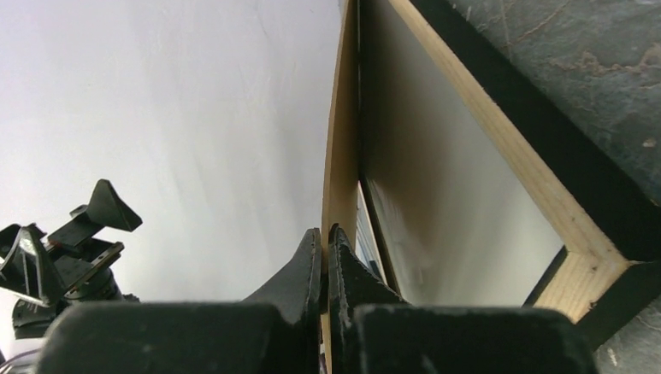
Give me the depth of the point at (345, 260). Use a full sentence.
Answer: The point at (345, 260) appears at a camera distance of 10.5 cm.
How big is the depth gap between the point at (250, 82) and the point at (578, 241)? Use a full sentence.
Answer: Seen from the camera, the point at (250, 82) lies further off than the point at (578, 241) by about 65.8 cm.
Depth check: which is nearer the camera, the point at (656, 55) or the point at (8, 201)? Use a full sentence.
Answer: From the camera's viewpoint, the closer of the point at (656, 55) and the point at (8, 201) is the point at (656, 55).
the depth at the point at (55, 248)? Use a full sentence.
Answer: The estimated depth of the point at (55, 248) from the camera is 44.9 cm.
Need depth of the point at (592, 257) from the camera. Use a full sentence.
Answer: From the lens, the point at (592, 257) is about 9.9 cm away.
